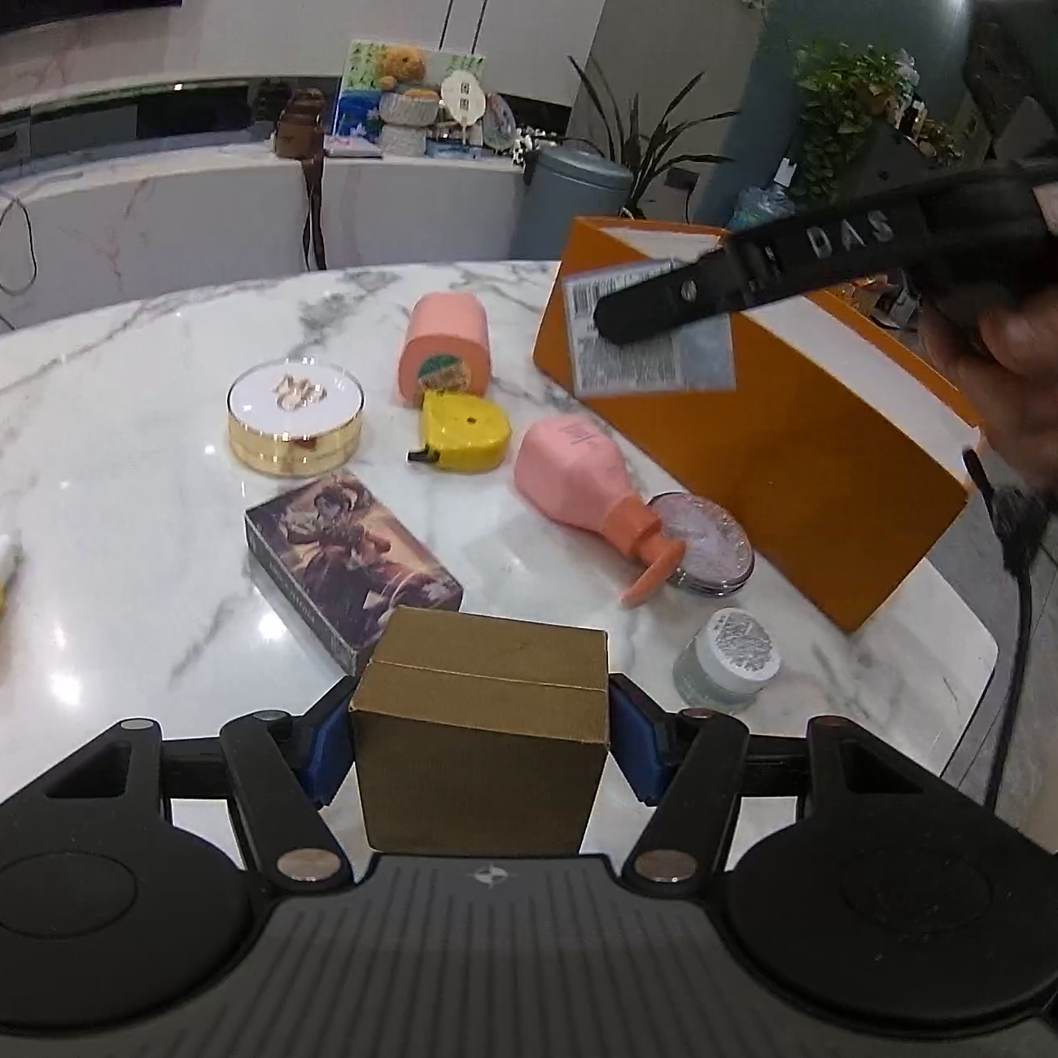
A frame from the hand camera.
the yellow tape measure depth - 33 centimeters
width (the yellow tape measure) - 5 centimeters
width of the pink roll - 5 centimeters
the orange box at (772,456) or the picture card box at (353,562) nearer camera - the picture card box
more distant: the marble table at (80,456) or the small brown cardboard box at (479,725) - the marble table
